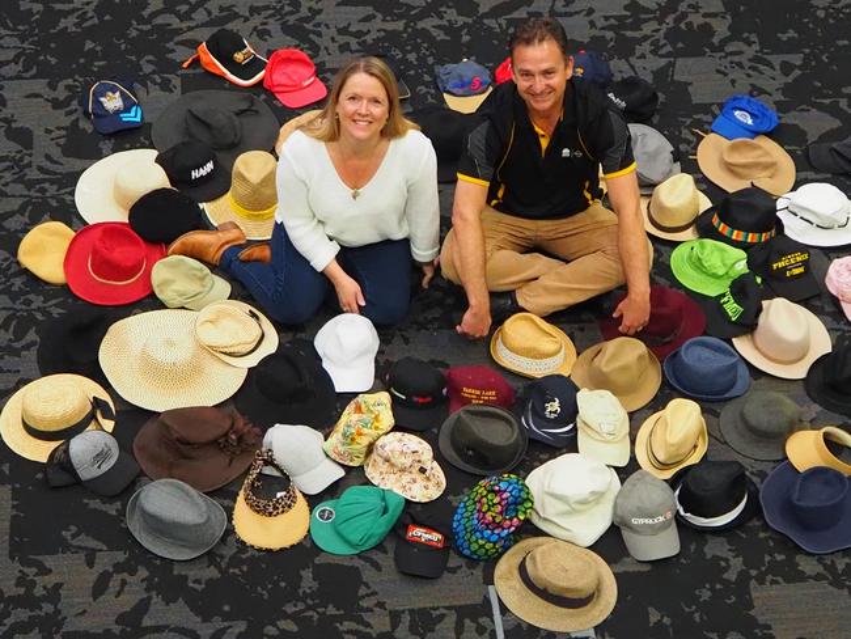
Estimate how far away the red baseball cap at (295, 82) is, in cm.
427.0
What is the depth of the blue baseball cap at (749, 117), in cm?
417.6
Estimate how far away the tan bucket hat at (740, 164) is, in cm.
400.4
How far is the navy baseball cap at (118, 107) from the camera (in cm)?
408.6
